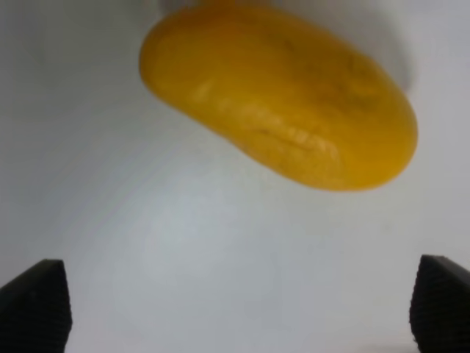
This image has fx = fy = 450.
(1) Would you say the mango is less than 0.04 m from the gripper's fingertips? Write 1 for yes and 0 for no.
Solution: 0
